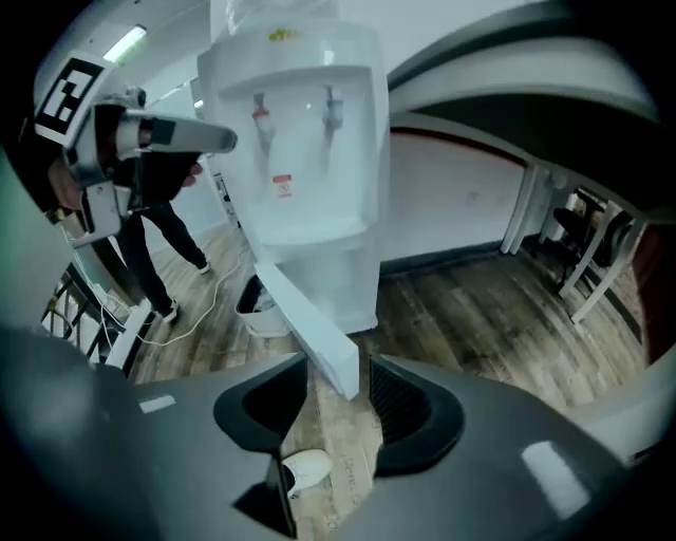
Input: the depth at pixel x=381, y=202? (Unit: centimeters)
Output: 29.1 cm
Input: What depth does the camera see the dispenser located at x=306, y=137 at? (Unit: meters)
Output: 0.220 m
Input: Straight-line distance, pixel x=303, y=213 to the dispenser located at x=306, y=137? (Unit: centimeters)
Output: 13.9 cm
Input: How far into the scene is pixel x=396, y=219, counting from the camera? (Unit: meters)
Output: 0.628 m
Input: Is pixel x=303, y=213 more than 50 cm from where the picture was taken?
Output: no
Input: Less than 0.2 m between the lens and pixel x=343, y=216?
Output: no
